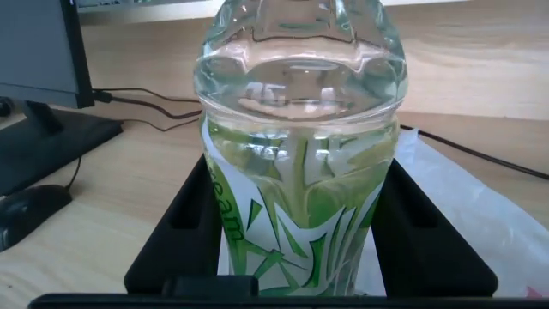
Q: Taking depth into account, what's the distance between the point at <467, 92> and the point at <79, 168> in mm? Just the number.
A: 498
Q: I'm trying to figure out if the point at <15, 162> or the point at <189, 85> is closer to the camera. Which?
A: point at <15, 162>
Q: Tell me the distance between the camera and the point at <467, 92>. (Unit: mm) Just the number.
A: 348
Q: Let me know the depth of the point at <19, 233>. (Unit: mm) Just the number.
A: 257
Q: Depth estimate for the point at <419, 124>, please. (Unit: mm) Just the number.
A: 360
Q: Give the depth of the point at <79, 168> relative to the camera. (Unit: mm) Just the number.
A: 351
